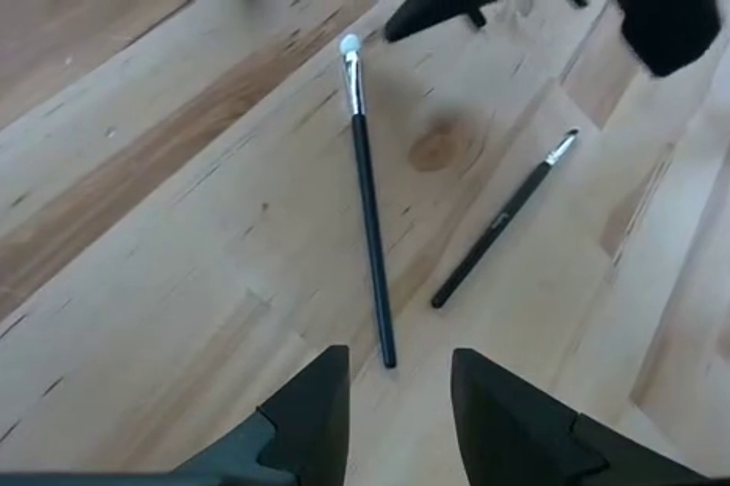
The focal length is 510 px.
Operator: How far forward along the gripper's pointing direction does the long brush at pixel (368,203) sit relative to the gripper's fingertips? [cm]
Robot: Close to 11.1 centimeters.
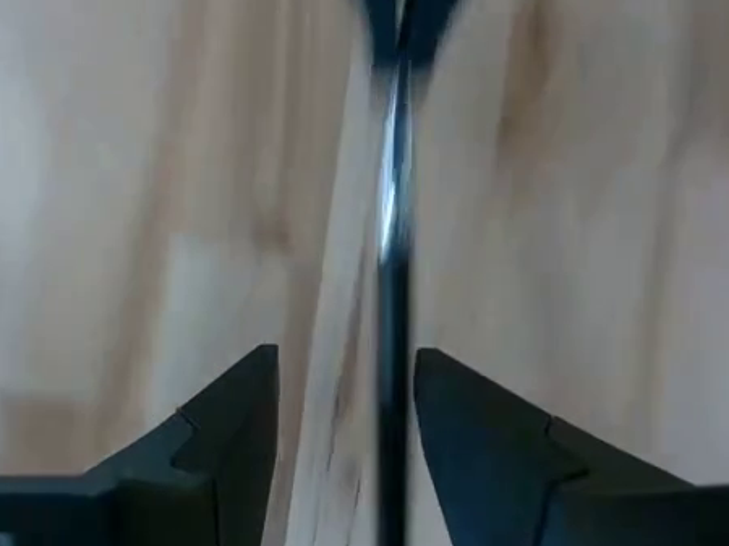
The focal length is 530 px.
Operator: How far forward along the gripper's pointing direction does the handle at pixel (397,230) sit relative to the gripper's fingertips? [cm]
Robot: Close to 4.2 centimeters.
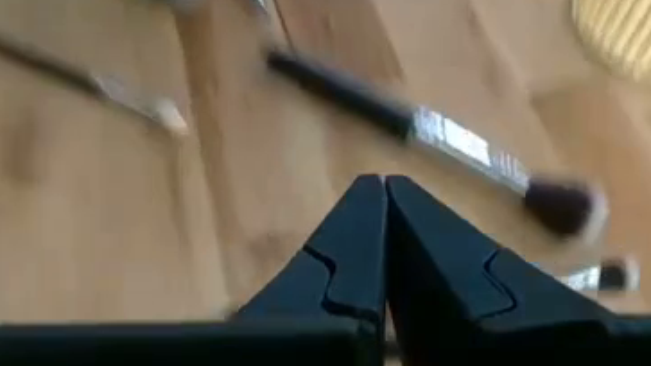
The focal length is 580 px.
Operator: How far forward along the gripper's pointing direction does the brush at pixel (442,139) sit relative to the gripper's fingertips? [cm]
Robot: Close to 10.0 centimeters.
